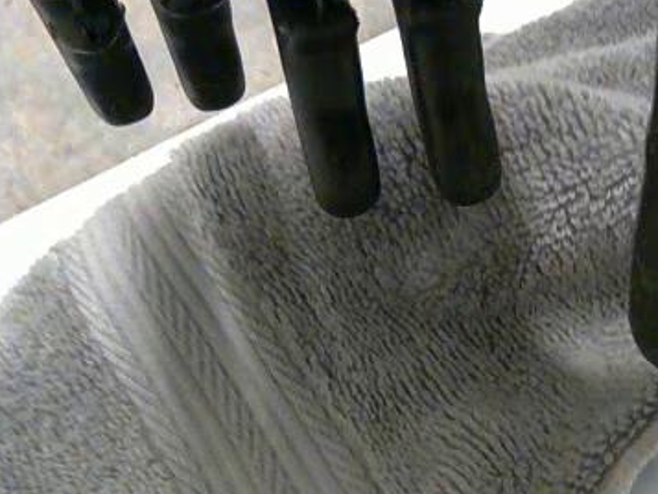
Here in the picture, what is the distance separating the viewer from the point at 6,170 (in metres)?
0.673

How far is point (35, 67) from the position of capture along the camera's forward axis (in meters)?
0.658

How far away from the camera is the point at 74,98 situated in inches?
26.48

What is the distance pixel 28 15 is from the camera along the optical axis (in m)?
0.647

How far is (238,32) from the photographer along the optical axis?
69.5cm

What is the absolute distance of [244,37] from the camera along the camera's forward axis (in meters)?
0.697
